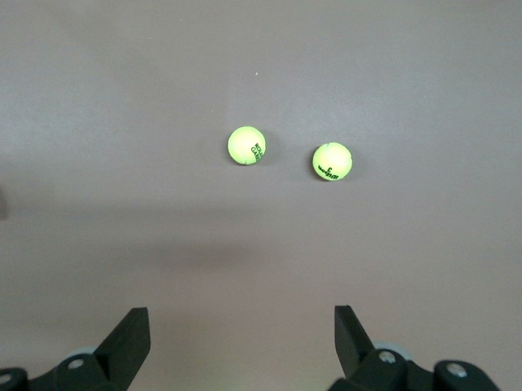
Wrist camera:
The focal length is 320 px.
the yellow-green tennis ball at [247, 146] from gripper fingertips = 0.408 metres
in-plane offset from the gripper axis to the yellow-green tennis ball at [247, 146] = left by 0.012 metres / up by 0.102 metres
